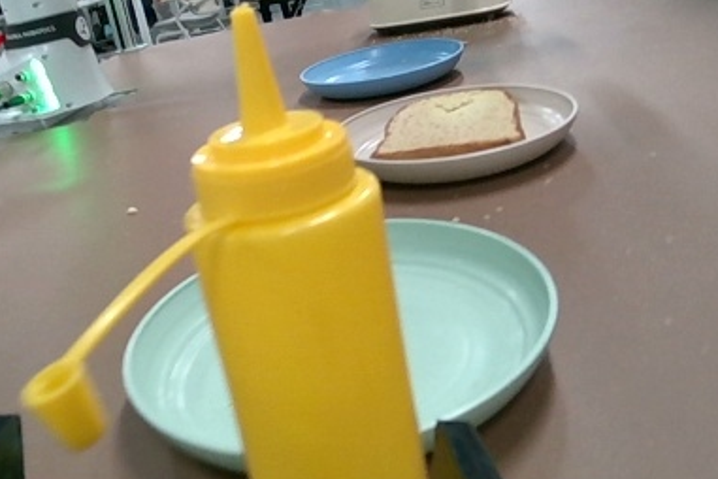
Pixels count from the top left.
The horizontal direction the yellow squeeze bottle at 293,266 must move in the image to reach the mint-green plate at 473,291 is right.
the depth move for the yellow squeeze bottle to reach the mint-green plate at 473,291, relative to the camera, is farther
